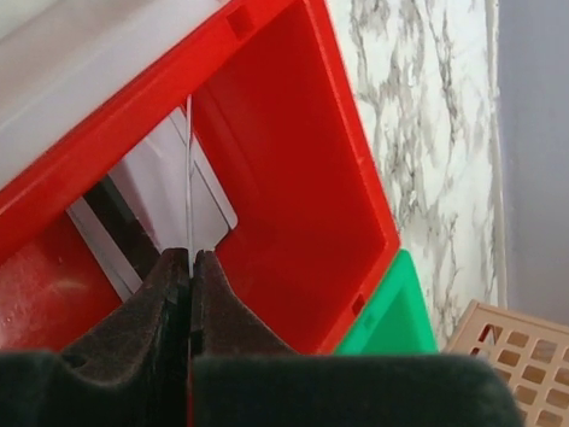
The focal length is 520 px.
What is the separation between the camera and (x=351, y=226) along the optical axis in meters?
0.202

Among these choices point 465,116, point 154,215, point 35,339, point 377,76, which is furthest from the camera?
point 465,116

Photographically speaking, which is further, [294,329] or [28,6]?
[294,329]

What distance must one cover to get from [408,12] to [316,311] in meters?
0.235

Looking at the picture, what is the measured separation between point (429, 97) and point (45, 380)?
383 millimetres

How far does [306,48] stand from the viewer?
0.155 meters

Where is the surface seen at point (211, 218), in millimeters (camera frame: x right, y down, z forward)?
(-33, 2, 230)

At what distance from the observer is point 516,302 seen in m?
0.604

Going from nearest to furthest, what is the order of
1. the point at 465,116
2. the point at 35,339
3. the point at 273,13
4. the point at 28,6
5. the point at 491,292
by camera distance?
the point at 273,13, the point at 28,6, the point at 35,339, the point at 465,116, the point at 491,292

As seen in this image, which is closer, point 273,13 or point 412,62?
point 273,13

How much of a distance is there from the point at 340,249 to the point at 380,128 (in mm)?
151

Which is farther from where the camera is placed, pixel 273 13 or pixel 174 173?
pixel 174 173

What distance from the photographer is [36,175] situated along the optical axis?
93mm

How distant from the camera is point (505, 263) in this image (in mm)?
576

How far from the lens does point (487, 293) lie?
1.791ft

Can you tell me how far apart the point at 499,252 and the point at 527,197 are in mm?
62

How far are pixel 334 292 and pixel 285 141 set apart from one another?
0.057 m

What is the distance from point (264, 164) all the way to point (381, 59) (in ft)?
0.525

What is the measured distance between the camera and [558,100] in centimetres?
48.0

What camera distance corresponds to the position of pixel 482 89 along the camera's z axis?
0.456 metres

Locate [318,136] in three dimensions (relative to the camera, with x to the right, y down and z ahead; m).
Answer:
(0.011, -0.026, 0.179)

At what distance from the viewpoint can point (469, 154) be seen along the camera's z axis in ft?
1.500

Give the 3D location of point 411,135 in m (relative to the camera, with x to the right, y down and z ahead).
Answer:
(0.086, -0.054, 0.373)
